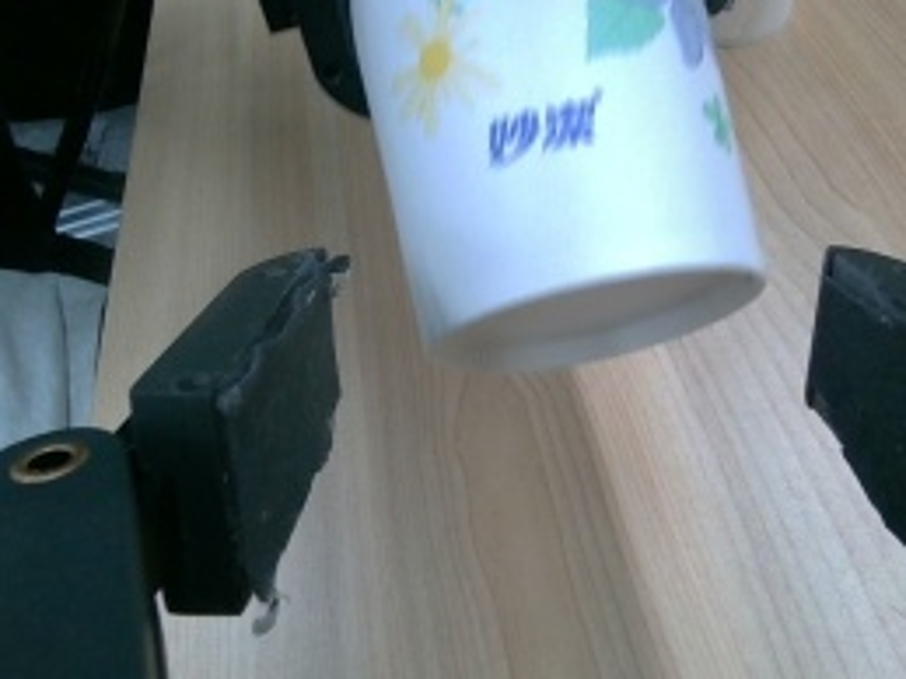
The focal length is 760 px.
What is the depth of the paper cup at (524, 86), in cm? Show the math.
True span ≈ 5.0 cm
Edge pixels: (376, 120), (707, 45)
Span in the image = √((707 − 376)² + (120 − 45)²) = 339 px
Depth = focal length × true span / span in the image = 760 × 5.0 / 339 = 11.2 cm
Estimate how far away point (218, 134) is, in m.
0.33
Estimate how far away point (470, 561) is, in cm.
19.4
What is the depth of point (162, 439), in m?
0.07
